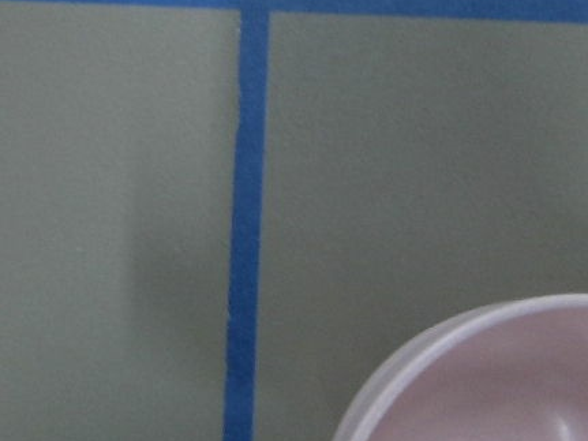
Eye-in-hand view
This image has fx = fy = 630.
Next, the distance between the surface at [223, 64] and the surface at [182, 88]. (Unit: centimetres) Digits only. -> 1.6
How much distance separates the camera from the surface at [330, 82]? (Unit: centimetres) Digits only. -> 21.8
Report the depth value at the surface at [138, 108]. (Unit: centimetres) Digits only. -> 21.6
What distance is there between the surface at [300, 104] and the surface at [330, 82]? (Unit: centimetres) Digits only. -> 1.3
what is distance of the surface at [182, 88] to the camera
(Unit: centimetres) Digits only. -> 21.6
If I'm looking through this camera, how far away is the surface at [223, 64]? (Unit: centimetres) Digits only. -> 21.7
